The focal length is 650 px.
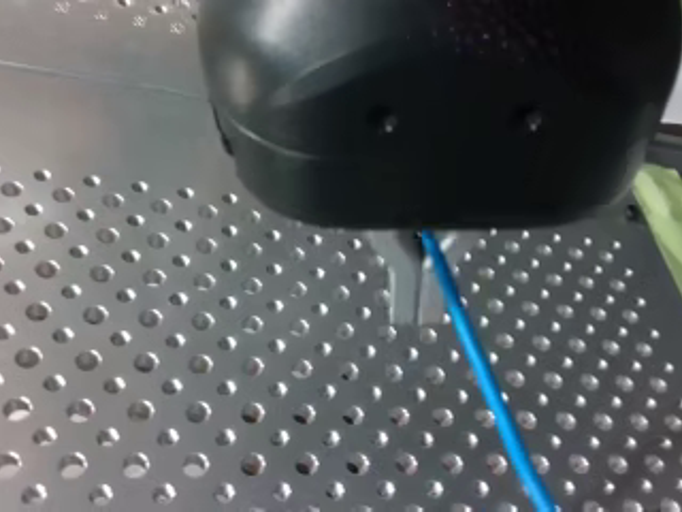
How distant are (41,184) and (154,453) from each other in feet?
0.432

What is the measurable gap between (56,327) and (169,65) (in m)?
0.170

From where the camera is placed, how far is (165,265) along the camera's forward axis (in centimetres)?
27.8

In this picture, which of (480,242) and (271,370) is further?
(480,242)

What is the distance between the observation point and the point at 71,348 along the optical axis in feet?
0.804

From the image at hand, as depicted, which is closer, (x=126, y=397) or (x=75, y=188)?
(x=126, y=397)

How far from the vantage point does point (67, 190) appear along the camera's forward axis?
0.952 feet

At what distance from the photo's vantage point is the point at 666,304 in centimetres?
35.0

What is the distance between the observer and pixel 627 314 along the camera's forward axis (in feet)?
1.106

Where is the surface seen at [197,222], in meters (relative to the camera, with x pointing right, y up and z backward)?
(-0.065, 0.015, -0.297)

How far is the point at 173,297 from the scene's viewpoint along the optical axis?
27.2cm

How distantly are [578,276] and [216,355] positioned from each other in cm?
19.9

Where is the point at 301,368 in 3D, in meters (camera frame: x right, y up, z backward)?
(-0.016, -0.046, -0.267)

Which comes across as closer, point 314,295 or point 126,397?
point 126,397

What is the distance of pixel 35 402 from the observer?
0.755ft

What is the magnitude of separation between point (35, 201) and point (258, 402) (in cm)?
12.9

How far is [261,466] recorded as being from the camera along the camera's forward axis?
237 millimetres

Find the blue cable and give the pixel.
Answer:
(476, 353)
